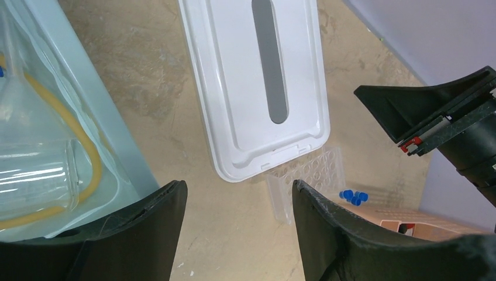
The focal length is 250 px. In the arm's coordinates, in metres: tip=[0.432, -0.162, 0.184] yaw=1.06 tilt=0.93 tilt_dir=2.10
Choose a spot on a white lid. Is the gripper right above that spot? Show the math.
White lid: pixel (254, 143)
Going straight down, the gripper lands at: (160, 156)
Offset right in the image ≈ 0.122 m
Offset up in the image ≈ 0.011 m
Image right, in the arm's axes = (cos(yaw), sin(yaw)) = (cos(1.06), sin(1.06)) = (0.489, 0.872)
Image up, in the arm's axes = (-sin(yaw), cos(yaw)) = (-0.872, 0.489)
Move = offset right · image right + offset up · image up = 0.122 · (0.489, 0.872) + 0.011 · (-0.872, 0.489) = (0.050, 0.112) m
New position = tip + move = (0.432, -0.162) + (0.050, 0.112) = (0.482, -0.050) m
Length of the move = √(0.050² + 0.112²) = 0.123 m
Lined up (within 0.02 m)? 0.123 ≥ 0.02, so no
